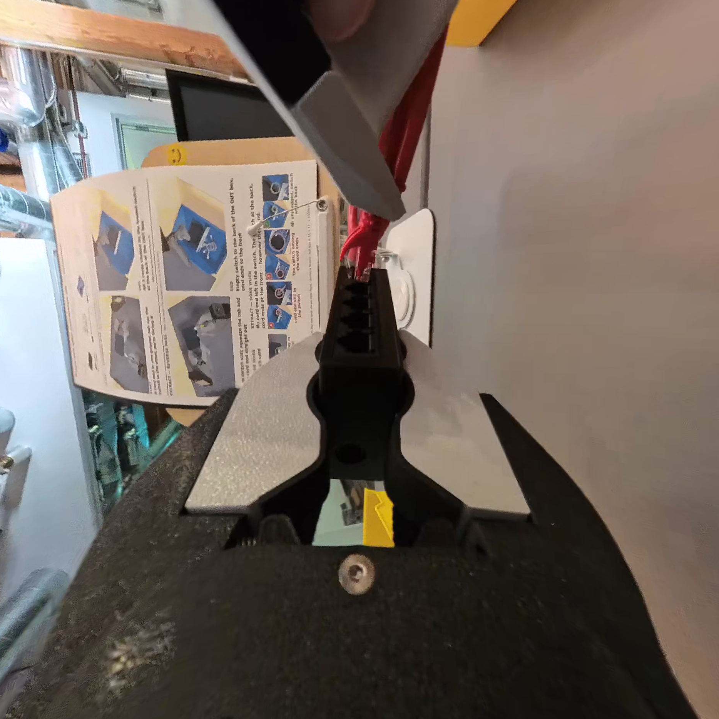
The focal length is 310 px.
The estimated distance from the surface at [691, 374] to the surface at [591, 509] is 14.5 centimeters.
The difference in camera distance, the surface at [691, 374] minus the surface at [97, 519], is -238.3 centimeters.
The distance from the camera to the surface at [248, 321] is 37.4 centimeters.
